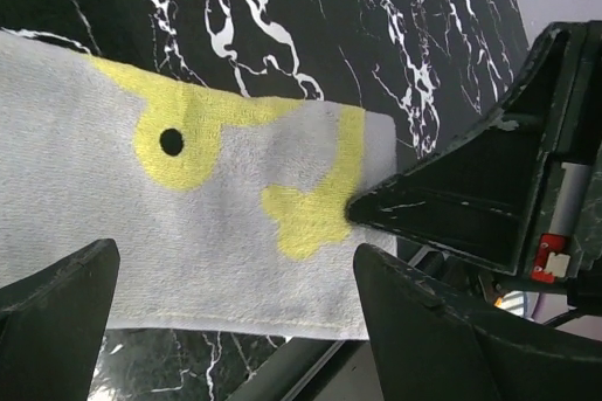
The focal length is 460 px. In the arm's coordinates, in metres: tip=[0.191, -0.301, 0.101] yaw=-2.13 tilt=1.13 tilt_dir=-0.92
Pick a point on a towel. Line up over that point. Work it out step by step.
Towel: pixel (18, 151)
Spot straight below the gripper: (128, 258)
Offset right in the picture ≈ -0.051 m
Offset up in the picture ≈ 0.045 m
Picture right, in the arm's axes = (cos(yaw), sin(yaw)) = (cos(-2.13), sin(-2.13)) = (-0.531, -0.848)
Picture up, in the arm's axes = (-sin(yaw), cos(yaw)) = (0.848, -0.531)
Move = offset right × picture right + offset up × picture up = -0.051 × (-0.531, -0.848) + 0.045 × (0.848, -0.531) = (0.065, 0.019) m
Target = tip + move = (0.191, -0.301) + (0.065, 0.019) = (0.256, -0.282) m
Distance to move = √(0.065² + 0.019²) = 0.068 m
Lined up before the move (within 0.02 m)? 0.068 ≥ 0.02, so no
